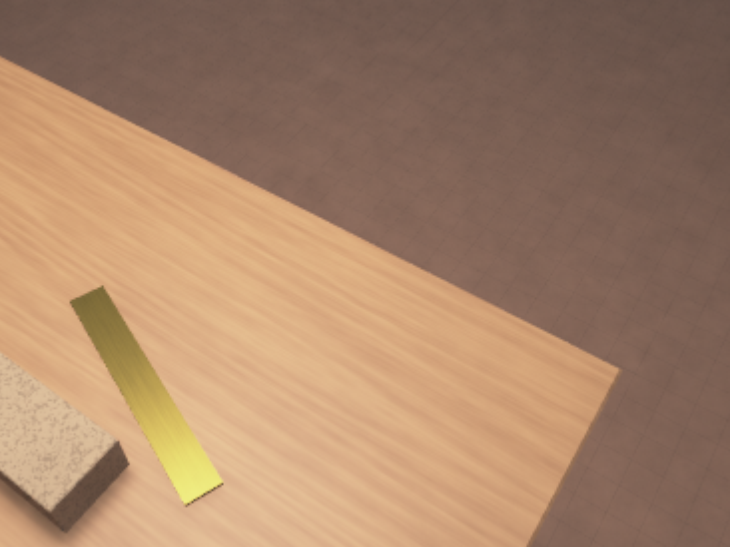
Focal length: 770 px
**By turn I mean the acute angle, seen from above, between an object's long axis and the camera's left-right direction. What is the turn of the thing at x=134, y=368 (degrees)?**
55

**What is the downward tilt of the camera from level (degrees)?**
52

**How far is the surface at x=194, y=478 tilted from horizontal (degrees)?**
0

